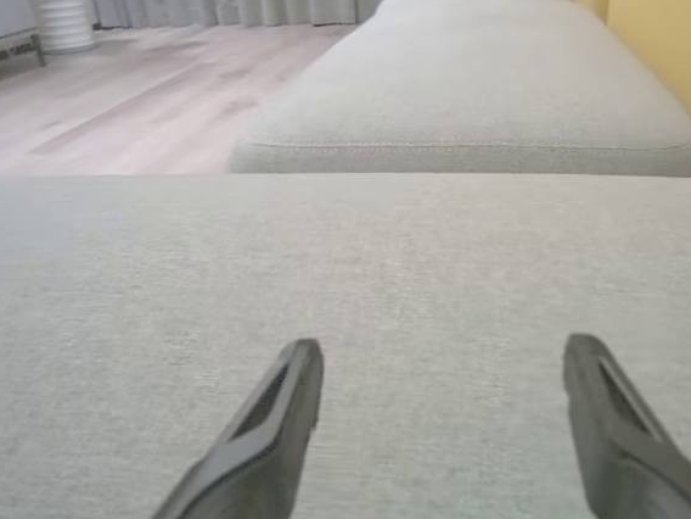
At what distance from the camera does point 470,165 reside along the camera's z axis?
0.649 m

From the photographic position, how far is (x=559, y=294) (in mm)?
281

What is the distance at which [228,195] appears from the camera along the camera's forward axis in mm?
440

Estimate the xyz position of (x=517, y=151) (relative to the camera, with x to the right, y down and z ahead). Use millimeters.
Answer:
(185, -116, 635)

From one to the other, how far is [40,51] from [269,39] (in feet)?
3.647

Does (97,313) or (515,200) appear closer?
(97,313)

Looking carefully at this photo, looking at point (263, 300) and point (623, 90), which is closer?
point (263, 300)

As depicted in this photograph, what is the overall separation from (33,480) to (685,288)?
0.291m

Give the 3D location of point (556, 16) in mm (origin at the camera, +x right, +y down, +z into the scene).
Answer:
(418, -482, 1175)

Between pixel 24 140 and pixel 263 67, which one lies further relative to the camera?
pixel 263 67

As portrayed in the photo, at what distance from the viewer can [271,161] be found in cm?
70.5

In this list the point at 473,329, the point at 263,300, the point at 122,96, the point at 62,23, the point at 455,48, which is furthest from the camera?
the point at 62,23

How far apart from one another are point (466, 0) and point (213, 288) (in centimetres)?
136.5

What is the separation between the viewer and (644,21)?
1.075m

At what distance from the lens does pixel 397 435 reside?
0.708 feet

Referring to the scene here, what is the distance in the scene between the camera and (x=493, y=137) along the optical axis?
64.8 centimetres

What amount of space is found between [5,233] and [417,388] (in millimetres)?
305

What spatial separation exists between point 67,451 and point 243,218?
189 mm

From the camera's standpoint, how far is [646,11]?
1.064 meters

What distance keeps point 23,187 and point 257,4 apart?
379.1 cm

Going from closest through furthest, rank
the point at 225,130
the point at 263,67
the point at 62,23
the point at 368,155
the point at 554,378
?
the point at 554,378 → the point at 368,155 → the point at 225,130 → the point at 263,67 → the point at 62,23

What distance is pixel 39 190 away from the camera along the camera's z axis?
0.488 m

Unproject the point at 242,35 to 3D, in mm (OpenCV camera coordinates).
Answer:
(-577, -1281, 3675)
